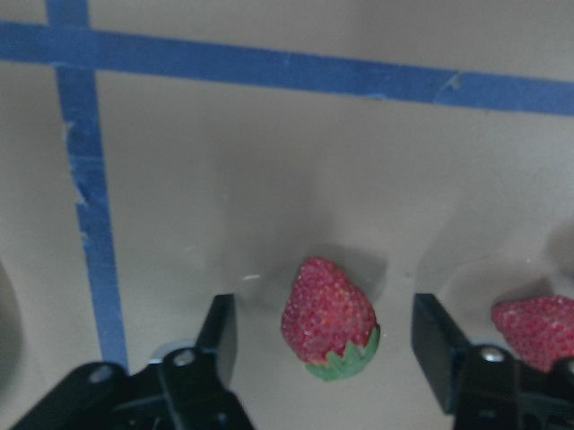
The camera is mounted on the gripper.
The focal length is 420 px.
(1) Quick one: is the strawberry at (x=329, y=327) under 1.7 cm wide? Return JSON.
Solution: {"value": false}
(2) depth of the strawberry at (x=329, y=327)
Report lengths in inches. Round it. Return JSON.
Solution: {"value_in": 5}
